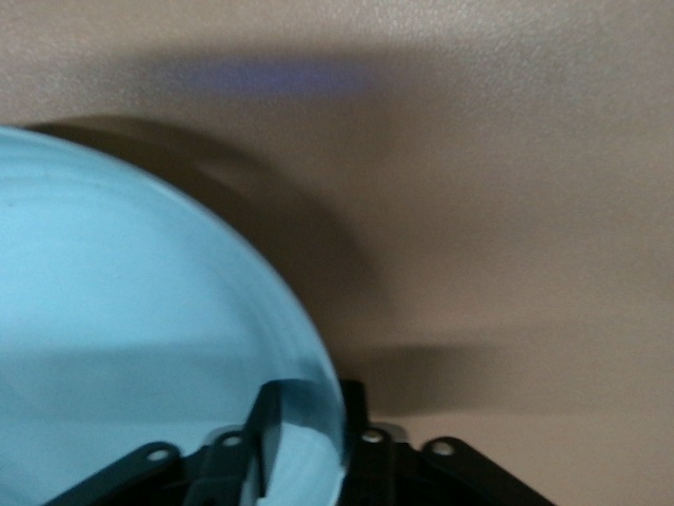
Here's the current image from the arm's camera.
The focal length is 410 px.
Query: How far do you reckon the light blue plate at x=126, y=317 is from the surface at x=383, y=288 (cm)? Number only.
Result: 9.2
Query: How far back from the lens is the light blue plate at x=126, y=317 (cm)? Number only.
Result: 14.4
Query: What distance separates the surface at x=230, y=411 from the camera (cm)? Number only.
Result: 15.7
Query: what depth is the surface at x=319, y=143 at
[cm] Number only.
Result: 12.8
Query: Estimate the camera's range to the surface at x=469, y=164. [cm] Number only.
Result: 12.6
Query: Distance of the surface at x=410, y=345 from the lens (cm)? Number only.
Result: 15.4
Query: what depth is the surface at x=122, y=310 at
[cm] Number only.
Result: 14.3
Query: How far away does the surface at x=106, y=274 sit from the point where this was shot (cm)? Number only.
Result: 13.8
